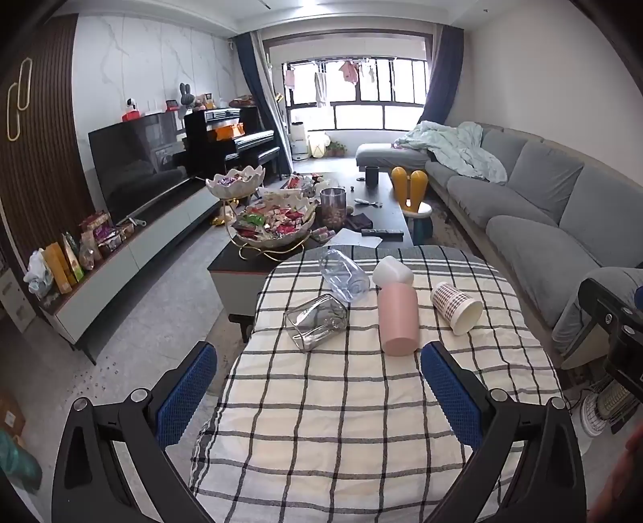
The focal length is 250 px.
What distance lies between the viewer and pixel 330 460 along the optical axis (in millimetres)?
248

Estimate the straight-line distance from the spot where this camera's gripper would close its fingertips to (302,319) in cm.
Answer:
25.8

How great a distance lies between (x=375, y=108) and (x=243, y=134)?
2.919 metres

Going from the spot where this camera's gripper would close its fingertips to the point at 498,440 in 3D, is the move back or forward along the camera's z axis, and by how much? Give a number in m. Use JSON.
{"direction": "back", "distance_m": 0.089}

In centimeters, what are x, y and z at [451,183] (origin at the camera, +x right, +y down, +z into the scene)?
(96.8, -65.3, 153.0)

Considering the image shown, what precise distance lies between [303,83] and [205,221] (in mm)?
3226

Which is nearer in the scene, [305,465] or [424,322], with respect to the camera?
[305,465]

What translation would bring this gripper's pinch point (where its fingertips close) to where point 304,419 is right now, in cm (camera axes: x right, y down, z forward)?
(-1.9, 16.8, 16.9)

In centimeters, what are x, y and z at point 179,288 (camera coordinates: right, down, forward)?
(-88.2, 9.6, 138.2)

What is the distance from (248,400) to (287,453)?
10.5 cm

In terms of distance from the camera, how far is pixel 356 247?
2.131 feet

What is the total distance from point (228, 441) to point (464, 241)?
180.8 centimetres

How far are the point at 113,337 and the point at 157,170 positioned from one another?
54.34 inches

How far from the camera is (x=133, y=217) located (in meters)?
1.402

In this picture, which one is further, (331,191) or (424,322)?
(331,191)

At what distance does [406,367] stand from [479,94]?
356.1 cm

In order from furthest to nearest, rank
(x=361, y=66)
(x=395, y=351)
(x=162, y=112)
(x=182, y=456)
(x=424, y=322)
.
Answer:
(x=361, y=66) → (x=162, y=112) → (x=182, y=456) → (x=424, y=322) → (x=395, y=351)

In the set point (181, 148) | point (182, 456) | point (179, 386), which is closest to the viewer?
point (179, 386)

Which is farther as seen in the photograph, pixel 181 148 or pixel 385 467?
pixel 181 148

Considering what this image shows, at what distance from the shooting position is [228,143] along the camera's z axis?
2.032 meters

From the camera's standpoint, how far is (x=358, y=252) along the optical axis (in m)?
0.628

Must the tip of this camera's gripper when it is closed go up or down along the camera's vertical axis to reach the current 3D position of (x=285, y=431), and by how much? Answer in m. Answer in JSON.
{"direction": "down", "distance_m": 0.181}

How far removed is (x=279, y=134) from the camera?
9.758 ft

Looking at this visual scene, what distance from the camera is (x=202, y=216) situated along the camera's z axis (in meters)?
1.953

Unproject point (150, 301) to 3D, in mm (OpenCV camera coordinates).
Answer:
(-1062, 175, 1296)

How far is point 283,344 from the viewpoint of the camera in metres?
0.413

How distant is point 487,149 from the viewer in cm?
177.8
